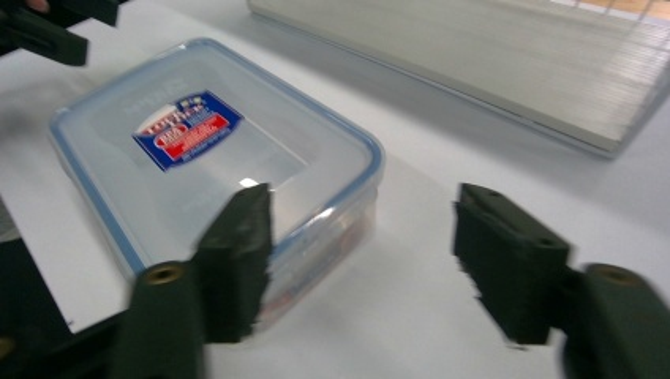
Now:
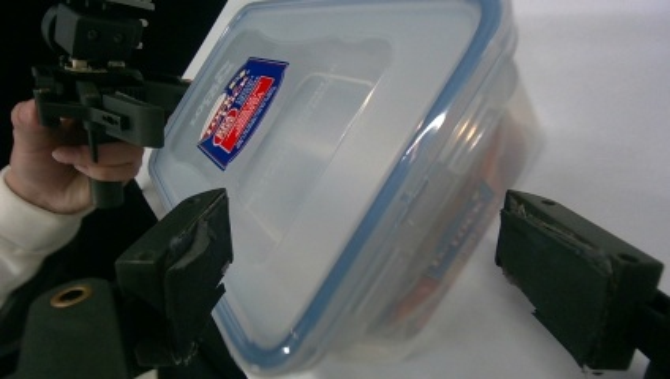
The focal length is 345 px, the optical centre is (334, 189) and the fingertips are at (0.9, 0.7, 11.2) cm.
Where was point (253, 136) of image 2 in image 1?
[201, 158]
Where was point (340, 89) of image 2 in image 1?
[283, 157]
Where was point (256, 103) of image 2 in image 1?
[208, 132]
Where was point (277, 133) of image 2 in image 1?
[224, 165]
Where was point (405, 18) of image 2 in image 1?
[331, 135]
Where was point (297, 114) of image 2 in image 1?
[245, 160]
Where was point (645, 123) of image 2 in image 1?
[421, 239]
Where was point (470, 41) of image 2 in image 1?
[361, 172]
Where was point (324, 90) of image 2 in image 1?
[271, 153]
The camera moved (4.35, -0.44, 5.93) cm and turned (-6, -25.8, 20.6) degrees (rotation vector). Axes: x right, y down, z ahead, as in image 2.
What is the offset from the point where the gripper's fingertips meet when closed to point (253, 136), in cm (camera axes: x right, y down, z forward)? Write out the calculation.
In image 1: (201, 158)
Lens distortion: small
Without the rotation = (201, 158) rotated by (6, 25.8, -20.6) degrees = (350, 144)
Shift in x = 350 - 253 = 97 px
Pixels from centre = 350 - 334 = 16 px
Depth = (focal length * move right - pixels from centre * move ahead) / shift = (345 * 4.35 - 16 * 5.93) / 97 = (1500.75 - 94.88) / 97 = 1405.87 / 97 = 14.5 cm
Right of the camera = (x - centre x) * depth / focal length = (253 - 334) * 14.5 / 345 = -3.4 cm
Down from the camera = (y - centre y) * depth / focal length = (136 - 189) * 14.5 / 345 = -2.2 cm
From the fingertips = (right, down, depth) - fingertips = (-3.4, -2.2, 14.5) - (0.9, 0.7, 11.2) = (-4.3, -2.9, 3.3) cm
Would closing now pinch that exact spot? no
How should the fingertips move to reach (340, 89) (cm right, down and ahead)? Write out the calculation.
In image 1: (283, 157)
Lens distortion: small
Without the rotation = (283, 157) rotated by (6, 25.8, -20.6) degrees = (424, 111)
Shift in x = 424 - 340 = 84 px
Pixels from centre = 424 - 334 = 90 px
Depth = (focal length * move right - pixels from centre * move ahead) / shift = (345 * 4.35 - 90 * 5.93) / 84 = (1500.75 - 533.7) / 84 = 967.05 / 84 = 11.5 cm
Right of the camera = (x - centre x) * depth / focal length = (340 - 334) * 11.5 / 345 = 0.2 cm
Down from the camera = (y - centre y) * depth / focal length = (89 - 189) * 11.5 / 345 = -3.3 cm
From the fingertips = (right, down, depth) - fingertips = (0.2, -3.3, 11.5) - (0.9, 0.7, 11.2) = (-0.7, -4.0, 0.3) cm
Would closing now pinch that exact spot? no
